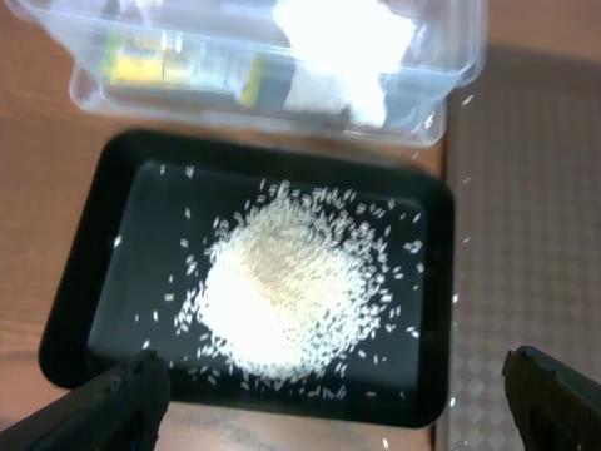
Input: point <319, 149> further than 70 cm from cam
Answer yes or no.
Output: no
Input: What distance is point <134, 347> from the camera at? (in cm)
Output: 30.9
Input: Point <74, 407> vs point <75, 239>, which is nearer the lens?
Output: point <74, 407>
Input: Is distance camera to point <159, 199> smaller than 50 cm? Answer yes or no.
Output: yes
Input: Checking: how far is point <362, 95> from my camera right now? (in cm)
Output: 32.0
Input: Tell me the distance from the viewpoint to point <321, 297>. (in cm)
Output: 32.1
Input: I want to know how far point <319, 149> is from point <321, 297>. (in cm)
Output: 13.0
